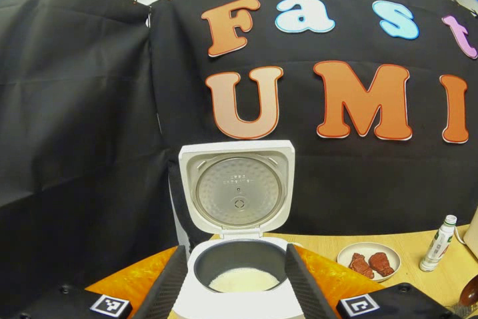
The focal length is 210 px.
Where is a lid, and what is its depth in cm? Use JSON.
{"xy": [238, 171], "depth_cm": 43.9}
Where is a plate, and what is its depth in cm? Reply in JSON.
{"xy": [365, 248], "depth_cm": 53.1}
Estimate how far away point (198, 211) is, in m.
0.48
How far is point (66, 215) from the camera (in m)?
0.53
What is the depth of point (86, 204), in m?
0.61
